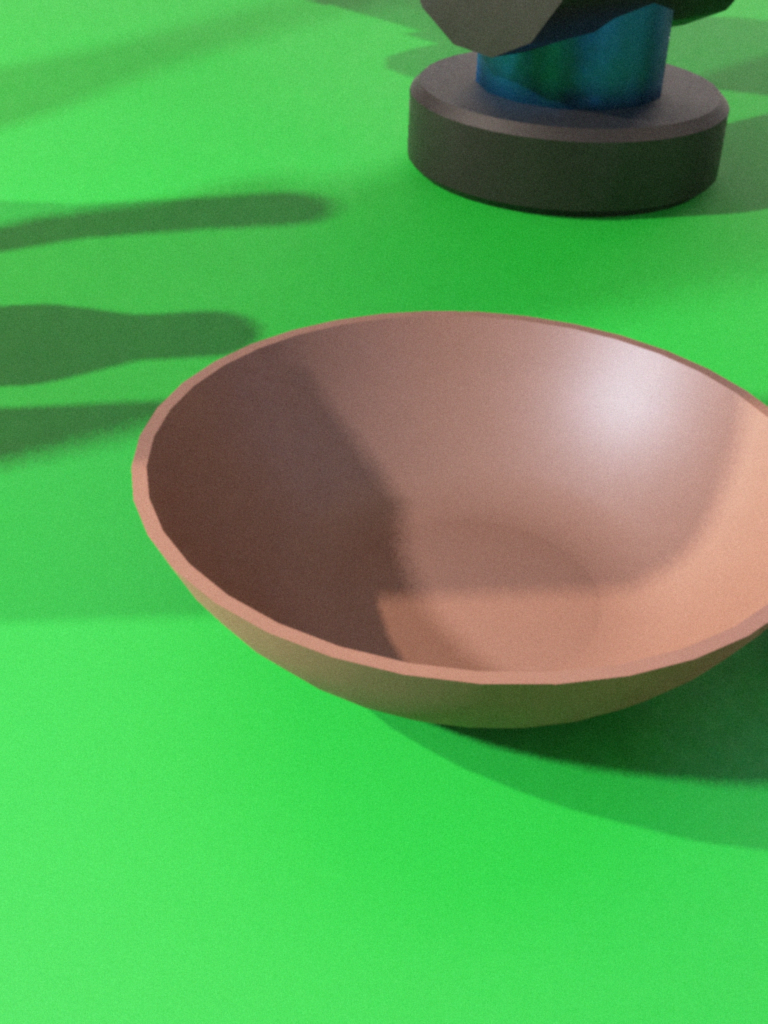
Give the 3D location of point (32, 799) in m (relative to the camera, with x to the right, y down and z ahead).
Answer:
(-0.065, 0.053, 0.229)

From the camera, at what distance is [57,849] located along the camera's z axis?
0.22 meters

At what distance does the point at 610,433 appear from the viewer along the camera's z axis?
1.003ft

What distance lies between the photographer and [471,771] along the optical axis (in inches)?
9.40

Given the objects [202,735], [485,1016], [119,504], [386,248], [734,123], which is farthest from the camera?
[734,123]

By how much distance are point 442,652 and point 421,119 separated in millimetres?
312

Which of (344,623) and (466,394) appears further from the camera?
(466,394)

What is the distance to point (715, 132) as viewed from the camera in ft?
1.63

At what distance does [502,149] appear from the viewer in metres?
0.48

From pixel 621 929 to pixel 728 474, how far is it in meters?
0.11

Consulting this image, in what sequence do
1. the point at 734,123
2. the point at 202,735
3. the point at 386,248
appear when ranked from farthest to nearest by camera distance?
the point at 734,123 → the point at 386,248 → the point at 202,735

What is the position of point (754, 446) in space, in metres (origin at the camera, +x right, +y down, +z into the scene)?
(0.083, -0.015, 0.277)

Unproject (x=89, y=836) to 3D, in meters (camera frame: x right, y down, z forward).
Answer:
(-0.053, 0.058, 0.223)

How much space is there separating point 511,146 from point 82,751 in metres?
0.32

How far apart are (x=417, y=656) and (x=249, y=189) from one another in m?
0.30

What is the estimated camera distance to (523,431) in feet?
1.03

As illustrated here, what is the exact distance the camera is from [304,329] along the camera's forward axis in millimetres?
306

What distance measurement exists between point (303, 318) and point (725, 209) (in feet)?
0.66

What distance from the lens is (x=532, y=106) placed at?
49.4 cm

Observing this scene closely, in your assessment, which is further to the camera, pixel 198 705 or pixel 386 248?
pixel 386 248

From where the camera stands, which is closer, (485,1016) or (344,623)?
(485,1016)

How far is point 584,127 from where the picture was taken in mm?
472

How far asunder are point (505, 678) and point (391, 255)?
280 millimetres
